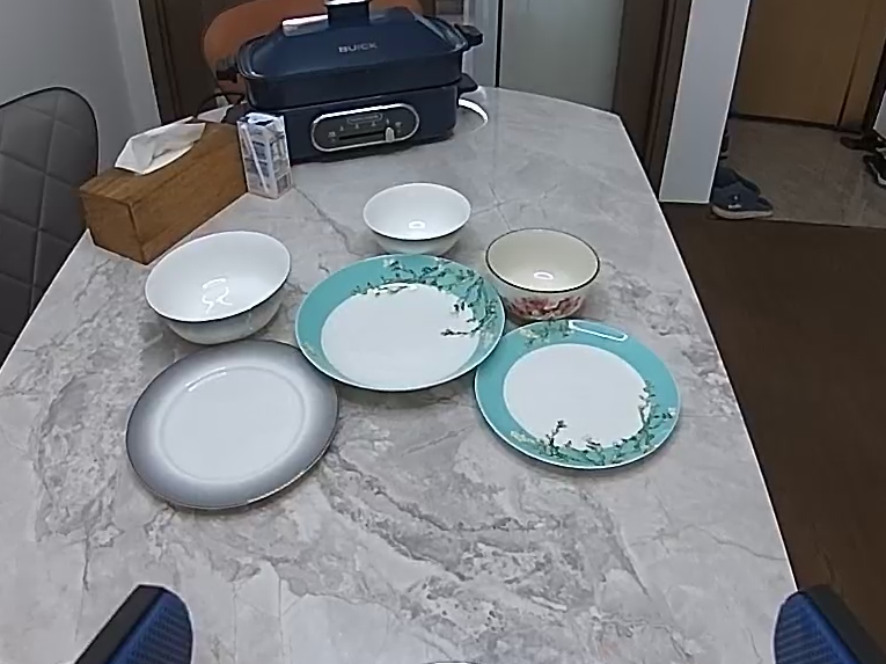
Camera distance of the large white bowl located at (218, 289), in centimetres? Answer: 78 centimetres
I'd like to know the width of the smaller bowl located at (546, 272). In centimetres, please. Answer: 12 centimetres
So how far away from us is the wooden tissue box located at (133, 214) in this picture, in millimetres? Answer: 788 millimetres
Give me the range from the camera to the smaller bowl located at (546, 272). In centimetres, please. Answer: 76 centimetres
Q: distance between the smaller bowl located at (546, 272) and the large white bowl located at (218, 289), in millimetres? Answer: 374 millimetres
